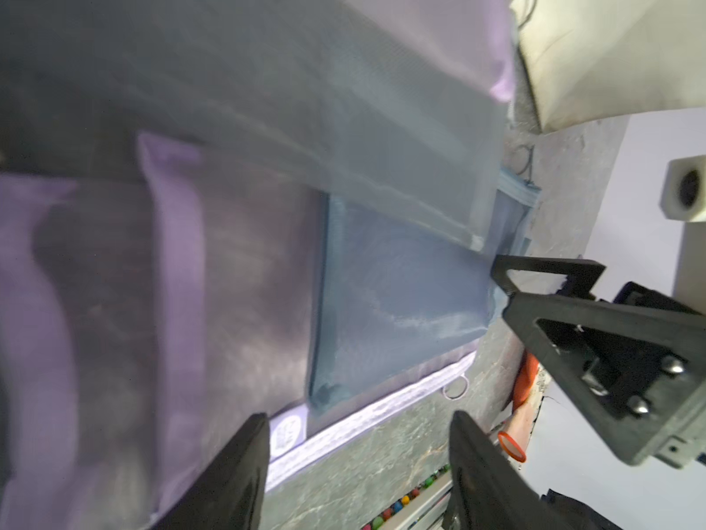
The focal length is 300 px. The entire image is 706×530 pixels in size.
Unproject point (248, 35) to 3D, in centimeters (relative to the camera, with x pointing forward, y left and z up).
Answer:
(8.2, 2.9, 6.0)

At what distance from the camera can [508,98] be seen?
0.198 meters

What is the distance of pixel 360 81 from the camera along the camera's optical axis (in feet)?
0.358

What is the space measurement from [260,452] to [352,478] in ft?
0.399

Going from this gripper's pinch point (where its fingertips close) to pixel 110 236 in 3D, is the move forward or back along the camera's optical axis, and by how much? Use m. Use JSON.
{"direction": "back", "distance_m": 0.022}

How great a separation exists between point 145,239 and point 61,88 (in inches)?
1.33

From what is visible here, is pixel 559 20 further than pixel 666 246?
No

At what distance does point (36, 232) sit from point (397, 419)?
0.205 metres

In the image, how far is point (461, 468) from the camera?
8.9cm

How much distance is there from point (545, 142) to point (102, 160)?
314 millimetres

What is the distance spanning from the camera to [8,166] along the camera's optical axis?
6.0cm

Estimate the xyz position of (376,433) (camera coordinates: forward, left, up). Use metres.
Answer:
(0.193, -0.015, -0.101)

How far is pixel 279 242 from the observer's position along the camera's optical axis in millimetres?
107

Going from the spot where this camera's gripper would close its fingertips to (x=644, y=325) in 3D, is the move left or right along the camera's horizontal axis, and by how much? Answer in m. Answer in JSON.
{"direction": "right", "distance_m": 0.117}

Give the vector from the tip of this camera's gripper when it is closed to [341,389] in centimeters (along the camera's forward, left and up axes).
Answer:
(5.7, 0.6, -1.0)

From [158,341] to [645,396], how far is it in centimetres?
17.8

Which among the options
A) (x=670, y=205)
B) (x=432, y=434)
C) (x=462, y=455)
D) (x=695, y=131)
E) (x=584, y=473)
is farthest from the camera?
(x=584, y=473)

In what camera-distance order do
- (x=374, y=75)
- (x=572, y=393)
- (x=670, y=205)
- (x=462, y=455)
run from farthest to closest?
(x=670, y=205), (x=572, y=393), (x=374, y=75), (x=462, y=455)

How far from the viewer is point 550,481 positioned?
2.043 feet

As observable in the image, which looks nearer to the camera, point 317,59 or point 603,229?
point 317,59

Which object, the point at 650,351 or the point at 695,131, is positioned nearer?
the point at 650,351

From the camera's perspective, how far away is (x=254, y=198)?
9.6cm

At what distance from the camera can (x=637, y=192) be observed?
0.544 m

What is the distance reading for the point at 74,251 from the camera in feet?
0.231

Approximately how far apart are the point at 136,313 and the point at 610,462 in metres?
0.797

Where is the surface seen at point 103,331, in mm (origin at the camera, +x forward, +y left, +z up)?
(78, 66, -16)

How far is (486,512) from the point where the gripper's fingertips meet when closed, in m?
0.040
